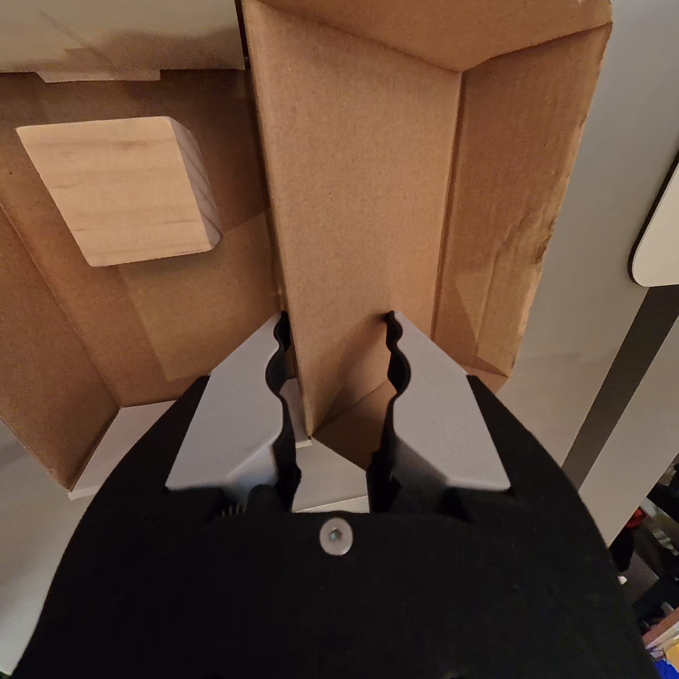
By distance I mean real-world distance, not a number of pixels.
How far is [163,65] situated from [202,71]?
13 mm

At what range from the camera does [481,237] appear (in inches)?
5.75

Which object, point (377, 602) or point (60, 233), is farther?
point (60, 233)

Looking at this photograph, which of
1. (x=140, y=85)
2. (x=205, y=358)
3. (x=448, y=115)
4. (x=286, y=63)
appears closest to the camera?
(x=286, y=63)

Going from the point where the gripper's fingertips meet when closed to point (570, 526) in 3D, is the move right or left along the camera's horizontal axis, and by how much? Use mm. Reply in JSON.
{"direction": "right", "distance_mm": 44}

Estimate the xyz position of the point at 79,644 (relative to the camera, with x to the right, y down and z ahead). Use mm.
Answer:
(-35, 41, 38)

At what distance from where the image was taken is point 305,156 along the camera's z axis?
8.6 centimetres

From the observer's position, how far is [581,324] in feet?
0.711

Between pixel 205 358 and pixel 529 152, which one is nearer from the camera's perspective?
pixel 529 152

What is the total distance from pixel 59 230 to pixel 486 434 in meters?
0.172

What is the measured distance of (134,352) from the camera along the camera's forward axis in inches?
5.77

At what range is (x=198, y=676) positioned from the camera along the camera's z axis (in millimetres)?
36

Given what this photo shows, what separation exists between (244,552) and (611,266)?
0.268 m

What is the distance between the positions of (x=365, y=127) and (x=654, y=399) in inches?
15.29

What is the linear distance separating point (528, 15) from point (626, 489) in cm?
52.6

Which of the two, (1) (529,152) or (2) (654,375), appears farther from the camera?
(2) (654,375)

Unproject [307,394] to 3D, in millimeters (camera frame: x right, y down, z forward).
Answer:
(-14, 23, 122)

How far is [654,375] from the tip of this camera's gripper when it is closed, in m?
0.323

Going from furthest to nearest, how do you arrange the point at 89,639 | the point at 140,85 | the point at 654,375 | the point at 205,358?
1. the point at 654,375
2. the point at 205,358
3. the point at 140,85
4. the point at 89,639

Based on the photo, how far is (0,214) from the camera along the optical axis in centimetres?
10.7

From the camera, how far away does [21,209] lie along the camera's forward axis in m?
0.110

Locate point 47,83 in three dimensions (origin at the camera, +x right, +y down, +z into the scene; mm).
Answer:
(-99, -87, 97)

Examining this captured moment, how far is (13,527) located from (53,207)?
21.4 cm

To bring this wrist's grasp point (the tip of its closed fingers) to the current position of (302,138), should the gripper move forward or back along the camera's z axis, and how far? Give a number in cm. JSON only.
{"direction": "back", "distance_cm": 6.9}

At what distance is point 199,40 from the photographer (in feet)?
0.279

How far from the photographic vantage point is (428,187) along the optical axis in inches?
5.29

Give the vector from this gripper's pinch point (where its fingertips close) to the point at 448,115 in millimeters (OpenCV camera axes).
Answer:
(48, -84, -26)
